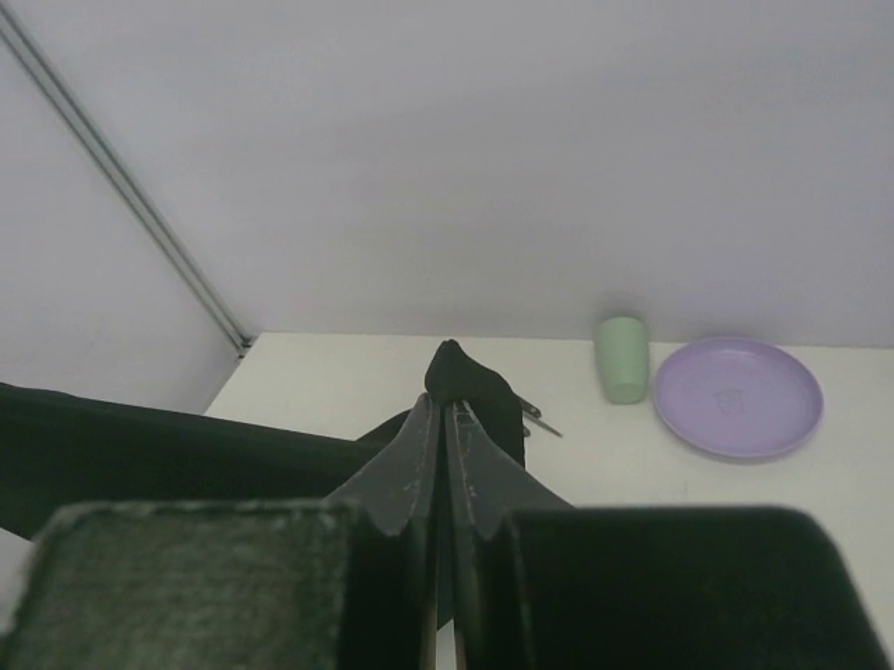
How far into the scene is the green cup located at <622, 335>, counting from the camera?
a. 27 cm b. 46 cm c. 78 cm d. 131 cm
c.
need width of the green cup located at <622, 335>
a. 15 cm b. 7 cm c. 3 cm
b.
Range to the purple plate located at <741, 398>?
a. 22 cm b. 72 cm c. 12 cm d. 40 cm
b.
How far does the green cup located at <622, 335> extend at its longest?
a. 22 cm b. 13 cm
b.
